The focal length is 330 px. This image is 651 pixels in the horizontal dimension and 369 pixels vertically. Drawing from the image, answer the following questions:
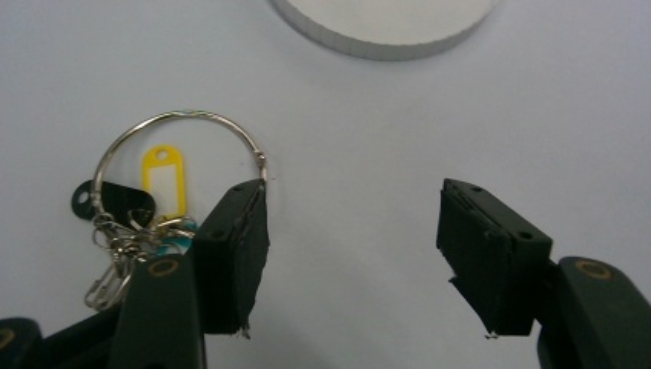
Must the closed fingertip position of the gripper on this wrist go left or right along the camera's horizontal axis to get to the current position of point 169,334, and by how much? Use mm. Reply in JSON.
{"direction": "left", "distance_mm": 33}

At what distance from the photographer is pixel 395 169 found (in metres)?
0.196

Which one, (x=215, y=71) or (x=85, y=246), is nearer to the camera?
(x=85, y=246)

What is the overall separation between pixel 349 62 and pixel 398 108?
43 millimetres

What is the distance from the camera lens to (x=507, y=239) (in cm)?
7.1

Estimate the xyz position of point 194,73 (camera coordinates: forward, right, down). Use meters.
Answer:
(0.202, -0.079, -0.067)

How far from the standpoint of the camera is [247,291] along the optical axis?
0.079 m

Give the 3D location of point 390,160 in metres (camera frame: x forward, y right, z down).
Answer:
(0.197, 0.039, -0.014)

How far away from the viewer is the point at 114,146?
186 mm

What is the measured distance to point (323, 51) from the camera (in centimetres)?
21.1

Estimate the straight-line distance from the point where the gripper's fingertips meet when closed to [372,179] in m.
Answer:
0.084

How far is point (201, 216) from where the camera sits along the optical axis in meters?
0.181

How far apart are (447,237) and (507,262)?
0.026 metres

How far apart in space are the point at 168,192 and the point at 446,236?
0.147 meters

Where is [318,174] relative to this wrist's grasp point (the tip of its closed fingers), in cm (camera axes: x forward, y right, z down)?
(8.0, -1.2, -1.2)

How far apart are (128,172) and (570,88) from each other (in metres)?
0.279

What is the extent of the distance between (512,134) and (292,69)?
0.467ft

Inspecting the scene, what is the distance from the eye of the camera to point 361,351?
0.172 m

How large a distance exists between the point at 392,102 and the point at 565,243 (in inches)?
5.16

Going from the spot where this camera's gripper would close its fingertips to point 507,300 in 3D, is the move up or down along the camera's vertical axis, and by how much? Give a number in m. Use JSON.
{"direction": "down", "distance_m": 0.019}

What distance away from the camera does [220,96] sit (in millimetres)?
199

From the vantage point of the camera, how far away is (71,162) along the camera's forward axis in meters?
0.184

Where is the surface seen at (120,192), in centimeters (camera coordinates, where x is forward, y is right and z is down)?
(17.3, -10.7, 0.5)

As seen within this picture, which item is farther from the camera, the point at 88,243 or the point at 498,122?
the point at 498,122

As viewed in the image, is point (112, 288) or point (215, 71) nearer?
point (112, 288)
